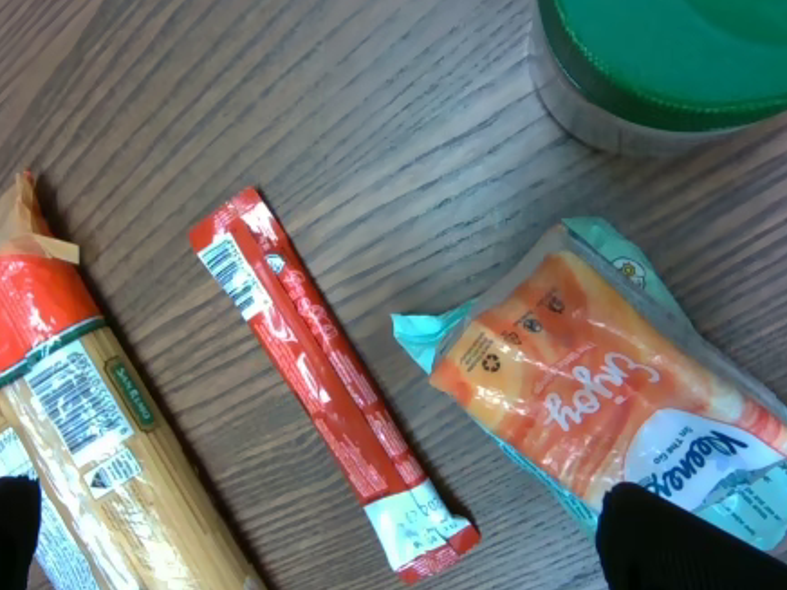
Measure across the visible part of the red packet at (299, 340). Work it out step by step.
True span ≈ 15.5 cm
Opposite edges: (217, 212), (446, 566)
Span in the image = √((446 − 217)² + (566 − 212)²) = 422 px
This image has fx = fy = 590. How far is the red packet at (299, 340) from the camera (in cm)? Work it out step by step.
Distance = focal length × true span ÷ span in the image = 590 × 15.5 ÷ 422 = 21.7 cm
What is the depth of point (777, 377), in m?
0.179
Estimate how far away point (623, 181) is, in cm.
18.5
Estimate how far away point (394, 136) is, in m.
0.206
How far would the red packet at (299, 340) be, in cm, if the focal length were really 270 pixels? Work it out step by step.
Distance = focal length × true span ÷ span in the image = 270 × 15.5 ÷ 422 = 9.9 cm
